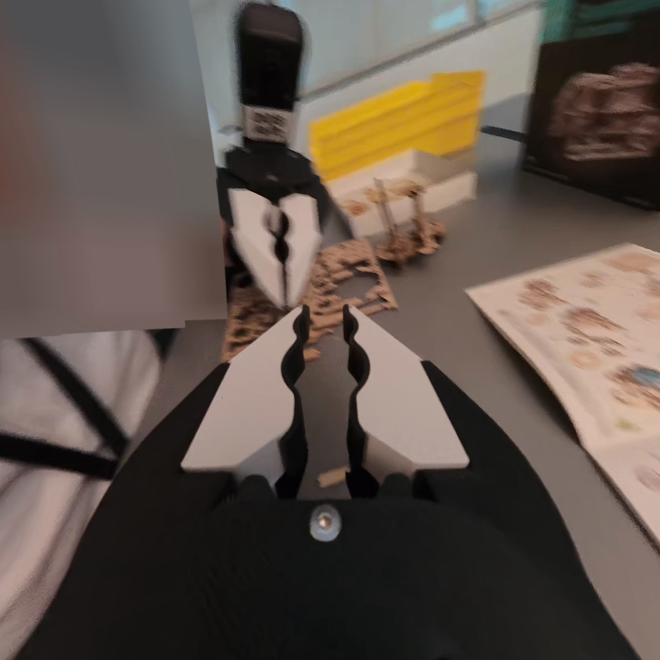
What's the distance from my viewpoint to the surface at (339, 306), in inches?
11.5 inches
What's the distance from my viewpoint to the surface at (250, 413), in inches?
3.0 inches
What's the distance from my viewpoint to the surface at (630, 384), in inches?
6.1 inches
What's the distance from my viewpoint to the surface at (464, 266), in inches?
11.3 inches
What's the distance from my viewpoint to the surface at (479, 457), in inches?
2.6 inches
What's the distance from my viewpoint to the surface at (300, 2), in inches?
79.3 inches
